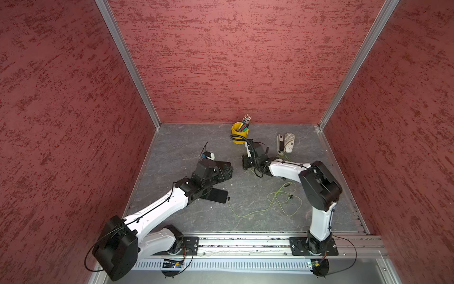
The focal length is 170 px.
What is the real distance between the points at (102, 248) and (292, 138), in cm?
104.2
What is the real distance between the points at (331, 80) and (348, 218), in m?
0.755
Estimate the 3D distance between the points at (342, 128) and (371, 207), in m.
0.460
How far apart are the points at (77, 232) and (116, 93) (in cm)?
59.9
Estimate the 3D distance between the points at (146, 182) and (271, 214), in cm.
69.2
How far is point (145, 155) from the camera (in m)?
1.124
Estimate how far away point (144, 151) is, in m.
1.099
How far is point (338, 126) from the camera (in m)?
1.096
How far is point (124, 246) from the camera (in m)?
0.394
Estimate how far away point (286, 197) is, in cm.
90.3
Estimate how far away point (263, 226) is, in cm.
81.3
